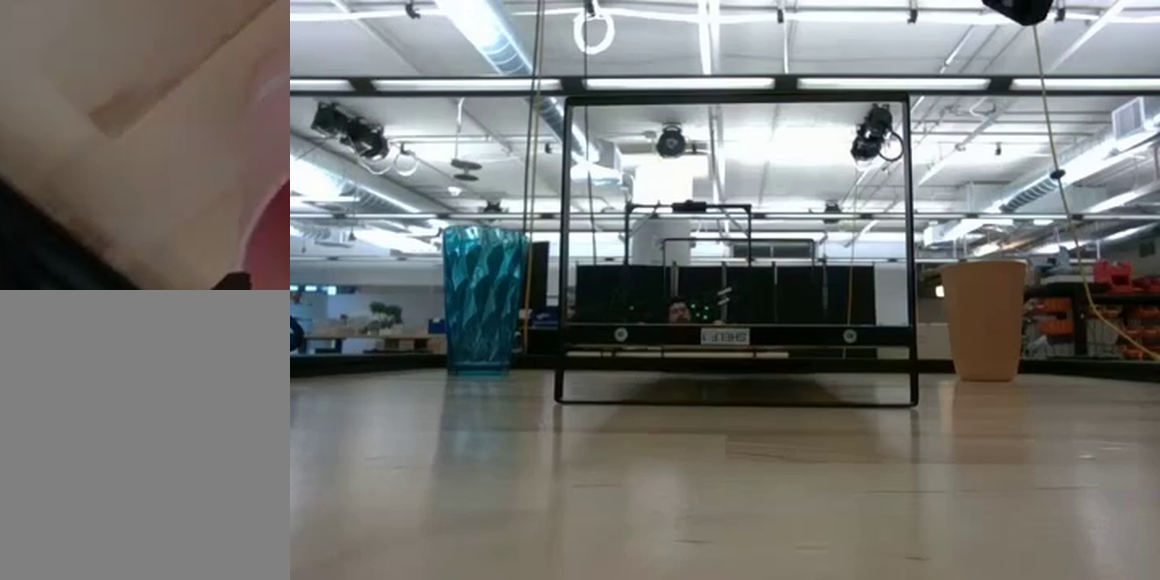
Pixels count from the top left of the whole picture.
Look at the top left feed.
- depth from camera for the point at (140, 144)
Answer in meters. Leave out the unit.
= 0.240
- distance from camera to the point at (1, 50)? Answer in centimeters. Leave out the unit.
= 22.5
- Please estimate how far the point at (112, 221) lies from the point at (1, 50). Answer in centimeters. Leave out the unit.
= 8.4
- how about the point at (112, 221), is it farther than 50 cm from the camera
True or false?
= false
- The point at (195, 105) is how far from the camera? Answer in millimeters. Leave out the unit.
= 232
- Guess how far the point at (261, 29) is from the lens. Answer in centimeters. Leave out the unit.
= 21.8
